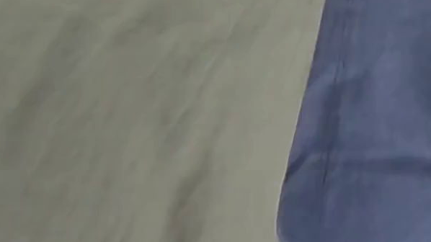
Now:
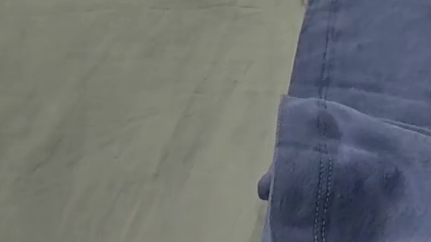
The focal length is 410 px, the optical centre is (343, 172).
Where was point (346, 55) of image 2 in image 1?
out of view
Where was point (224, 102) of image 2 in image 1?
[279, 5]
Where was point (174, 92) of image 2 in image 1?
out of view
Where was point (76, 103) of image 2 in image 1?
out of view
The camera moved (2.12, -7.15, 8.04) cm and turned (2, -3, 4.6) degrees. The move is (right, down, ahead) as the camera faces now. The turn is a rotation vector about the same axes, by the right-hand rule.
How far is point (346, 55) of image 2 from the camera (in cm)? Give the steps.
In image 1: out of view, so can't triangulate
Estimated depth ~ 22.9 cm
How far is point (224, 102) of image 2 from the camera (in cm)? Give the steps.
In image 1: (279, 5)
Lens distortion: too large to triangulate
Estimated depth ~ 20.7 cm
